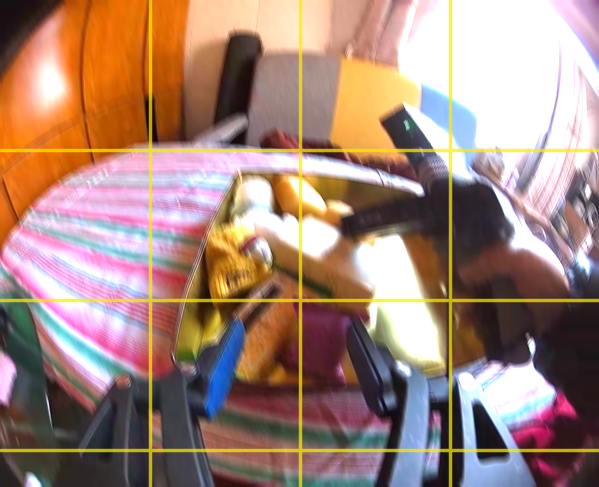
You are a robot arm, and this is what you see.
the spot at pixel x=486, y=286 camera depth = 12 cm
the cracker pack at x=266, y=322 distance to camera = 17 cm
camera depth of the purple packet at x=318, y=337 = 14 cm
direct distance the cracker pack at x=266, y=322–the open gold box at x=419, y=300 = 18 cm
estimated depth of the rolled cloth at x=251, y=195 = 27 cm
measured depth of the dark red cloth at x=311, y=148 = 58 cm
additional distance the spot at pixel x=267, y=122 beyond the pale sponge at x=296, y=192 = 61 cm
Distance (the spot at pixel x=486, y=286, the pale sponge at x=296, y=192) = 22 cm
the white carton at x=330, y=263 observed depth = 18 cm
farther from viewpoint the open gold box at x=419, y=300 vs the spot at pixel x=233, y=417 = the open gold box at x=419, y=300
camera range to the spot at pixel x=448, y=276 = 14 cm
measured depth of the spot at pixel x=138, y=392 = 6 cm
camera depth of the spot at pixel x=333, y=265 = 18 cm
